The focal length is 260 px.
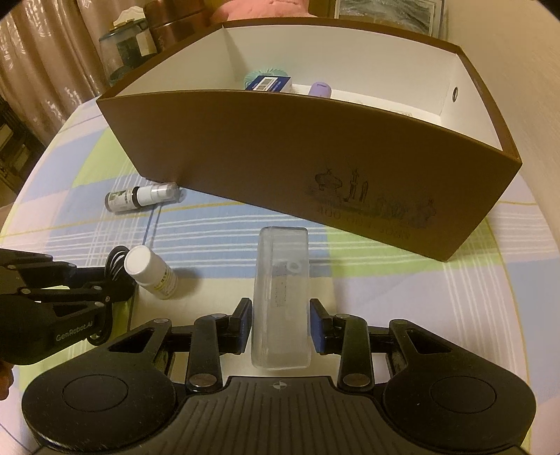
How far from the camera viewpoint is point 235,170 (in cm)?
20.0

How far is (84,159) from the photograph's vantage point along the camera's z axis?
0.327 meters

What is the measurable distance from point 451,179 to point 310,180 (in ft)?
0.307

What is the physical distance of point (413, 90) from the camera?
0.278m

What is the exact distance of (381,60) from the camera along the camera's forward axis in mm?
261

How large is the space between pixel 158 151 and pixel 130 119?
0.043 metres

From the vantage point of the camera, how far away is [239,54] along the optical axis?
0.329 m

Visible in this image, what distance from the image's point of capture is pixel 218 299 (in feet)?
0.644

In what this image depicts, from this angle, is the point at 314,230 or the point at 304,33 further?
the point at 304,33

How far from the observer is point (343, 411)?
0.047 metres

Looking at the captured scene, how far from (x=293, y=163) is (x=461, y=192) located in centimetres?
10.9

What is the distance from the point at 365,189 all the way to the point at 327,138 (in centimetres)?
4.4

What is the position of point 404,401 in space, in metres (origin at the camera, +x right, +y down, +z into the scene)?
(0.029, 0.036, 0.047)

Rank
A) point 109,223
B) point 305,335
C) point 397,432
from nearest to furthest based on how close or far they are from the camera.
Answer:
point 397,432
point 305,335
point 109,223

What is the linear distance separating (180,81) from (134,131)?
0.407 feet

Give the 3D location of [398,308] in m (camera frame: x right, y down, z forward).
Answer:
(0.089, 0.048, 0.177)

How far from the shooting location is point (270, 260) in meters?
0.130

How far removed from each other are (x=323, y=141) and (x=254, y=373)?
0.491 feet

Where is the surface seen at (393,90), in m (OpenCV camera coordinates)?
(0.159, -0.212, 0.294)

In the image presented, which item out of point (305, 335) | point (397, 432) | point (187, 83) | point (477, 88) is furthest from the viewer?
point (187, 83)

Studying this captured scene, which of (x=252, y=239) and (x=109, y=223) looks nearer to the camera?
(x=252, y=239)

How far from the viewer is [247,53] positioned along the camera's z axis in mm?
325
